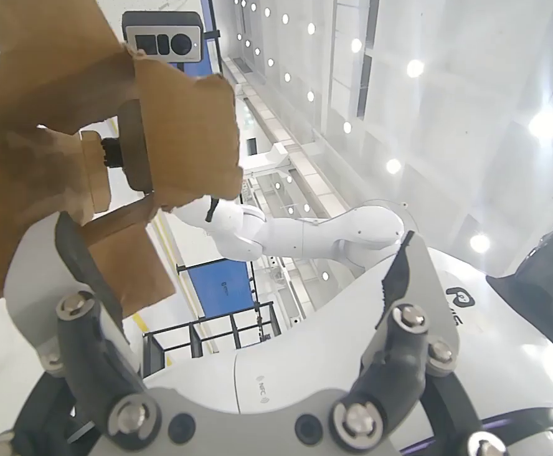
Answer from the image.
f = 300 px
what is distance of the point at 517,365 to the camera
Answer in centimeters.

36 centimeters

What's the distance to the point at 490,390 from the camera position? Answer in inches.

14 inches

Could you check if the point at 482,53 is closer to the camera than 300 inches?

Yes

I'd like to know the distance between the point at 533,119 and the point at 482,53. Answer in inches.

38 inches

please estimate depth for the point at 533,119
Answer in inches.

135 inches

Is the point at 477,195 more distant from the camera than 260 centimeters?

Yes

